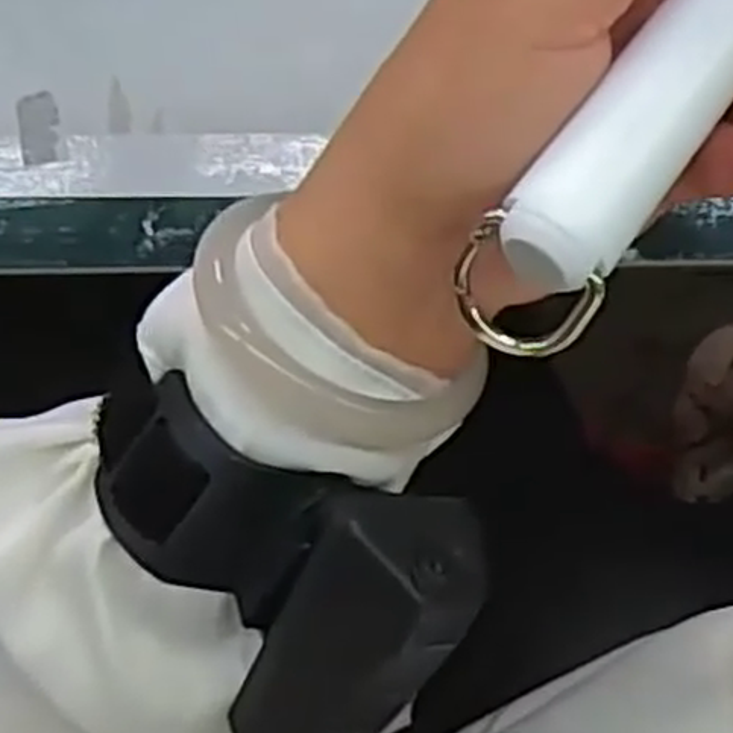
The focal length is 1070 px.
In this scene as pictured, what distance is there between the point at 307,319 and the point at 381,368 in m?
0.02

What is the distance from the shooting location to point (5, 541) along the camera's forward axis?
25.6cm

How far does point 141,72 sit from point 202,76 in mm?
21

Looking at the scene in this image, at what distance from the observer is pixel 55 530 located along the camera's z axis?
0.840 feet

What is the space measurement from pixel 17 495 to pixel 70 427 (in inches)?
0.70

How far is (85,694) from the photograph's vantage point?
0.25 m

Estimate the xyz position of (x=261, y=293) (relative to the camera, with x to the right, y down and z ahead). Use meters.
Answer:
(-0.021, -0.016, 0.230)

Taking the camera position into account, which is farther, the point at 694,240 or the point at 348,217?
the point at 694,240

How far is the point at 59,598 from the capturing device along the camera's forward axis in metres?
0.25

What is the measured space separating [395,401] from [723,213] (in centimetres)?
14.6

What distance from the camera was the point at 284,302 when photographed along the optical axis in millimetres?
228

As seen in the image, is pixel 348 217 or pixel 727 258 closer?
pixel 348 217

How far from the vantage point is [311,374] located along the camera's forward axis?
230 mm

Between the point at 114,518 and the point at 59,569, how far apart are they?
0.055ft

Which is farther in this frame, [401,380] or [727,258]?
[727,258]

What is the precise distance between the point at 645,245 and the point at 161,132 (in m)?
0.16

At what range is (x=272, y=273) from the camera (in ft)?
0.75

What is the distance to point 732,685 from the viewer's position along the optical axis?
280 millimetres

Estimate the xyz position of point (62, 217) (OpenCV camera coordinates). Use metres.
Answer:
(-0.097, -0.050, 0.365)

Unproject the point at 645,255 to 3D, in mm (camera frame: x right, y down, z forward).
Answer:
(89, -35, 330)

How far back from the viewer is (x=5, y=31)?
368mm
